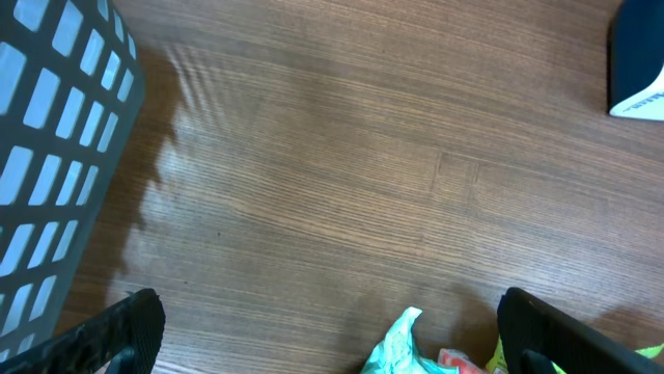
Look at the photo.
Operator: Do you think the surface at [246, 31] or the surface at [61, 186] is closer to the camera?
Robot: surface at [61, 186]
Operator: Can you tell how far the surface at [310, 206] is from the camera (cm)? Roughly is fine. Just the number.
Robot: 28
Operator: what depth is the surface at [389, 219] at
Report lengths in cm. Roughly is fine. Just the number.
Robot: 29
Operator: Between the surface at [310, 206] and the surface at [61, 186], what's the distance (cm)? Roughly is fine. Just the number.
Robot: 17
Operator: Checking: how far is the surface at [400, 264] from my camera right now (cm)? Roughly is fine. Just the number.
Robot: 29
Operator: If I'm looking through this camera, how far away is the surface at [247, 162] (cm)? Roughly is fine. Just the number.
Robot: 28
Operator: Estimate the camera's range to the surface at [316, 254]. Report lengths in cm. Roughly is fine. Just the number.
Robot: 28
